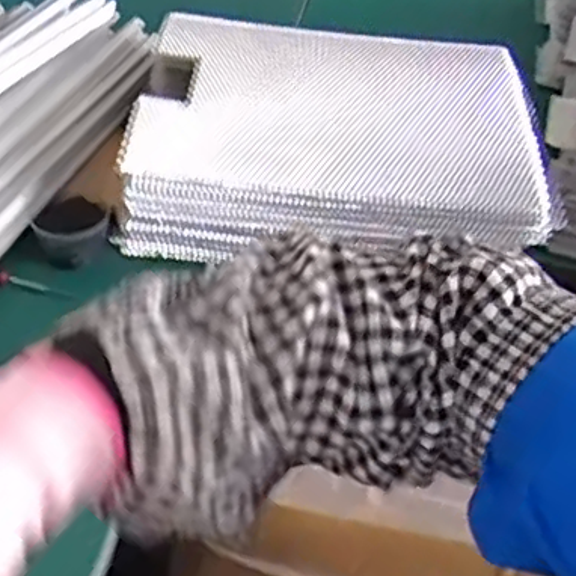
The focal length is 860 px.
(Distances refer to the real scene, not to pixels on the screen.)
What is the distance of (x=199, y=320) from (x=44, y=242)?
17.25 inches

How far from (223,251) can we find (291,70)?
209 millimetres

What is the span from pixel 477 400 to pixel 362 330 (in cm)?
5.2

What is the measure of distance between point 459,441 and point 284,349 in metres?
0.093

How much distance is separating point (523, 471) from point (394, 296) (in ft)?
0.271

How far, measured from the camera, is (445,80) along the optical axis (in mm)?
799

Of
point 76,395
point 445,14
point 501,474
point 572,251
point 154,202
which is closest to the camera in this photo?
point 76,395

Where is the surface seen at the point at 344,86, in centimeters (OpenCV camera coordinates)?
(5.4, -19.3, 81.4)

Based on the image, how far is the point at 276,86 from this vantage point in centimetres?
81.7

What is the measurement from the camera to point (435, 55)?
826 mm

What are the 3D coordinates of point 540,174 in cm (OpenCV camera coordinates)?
(20.4, -9.2, 69.5)

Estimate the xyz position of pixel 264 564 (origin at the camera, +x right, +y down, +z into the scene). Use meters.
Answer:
(-0.020, 0.232, 0.740)

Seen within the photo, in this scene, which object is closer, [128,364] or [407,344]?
[128,364]

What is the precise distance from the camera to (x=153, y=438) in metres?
0.268

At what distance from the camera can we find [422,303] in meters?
0.348

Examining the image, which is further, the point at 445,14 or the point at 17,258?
the point at 445,14

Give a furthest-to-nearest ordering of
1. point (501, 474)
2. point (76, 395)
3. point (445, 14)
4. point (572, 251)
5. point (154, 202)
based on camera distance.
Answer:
point (445, 14) > point (572, 251) > point (154, 202) > point (501, 474) > point (76, 395)

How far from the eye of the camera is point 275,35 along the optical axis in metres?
0.834

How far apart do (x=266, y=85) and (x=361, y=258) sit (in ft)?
1.591

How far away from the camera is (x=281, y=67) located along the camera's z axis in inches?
32.35

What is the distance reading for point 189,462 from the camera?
27.8 centimetres

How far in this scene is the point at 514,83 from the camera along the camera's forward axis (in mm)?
777

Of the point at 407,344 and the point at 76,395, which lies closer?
the point at 76,395
